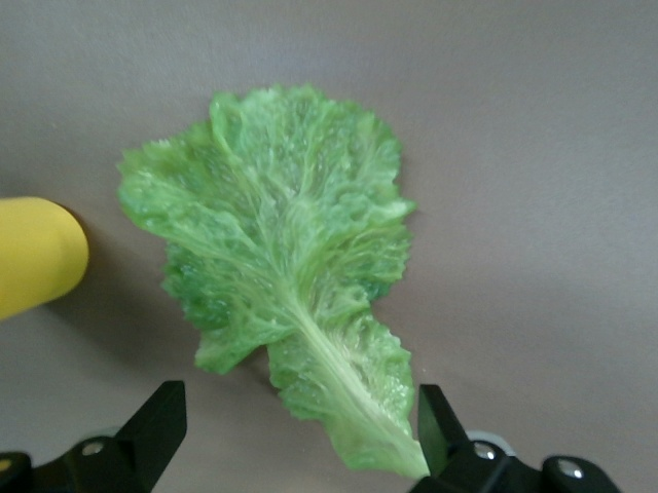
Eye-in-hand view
To find the green lettuce leaf in the image after spotting the yellow mustard bottle located at (44, 249), should I look right or left?
Right
If you subtract the horizontal image position of the yellow mustard bottle located at (44, 249) from that of the green lettuce leaf, measured from the left edge, is the result positive?
Yes
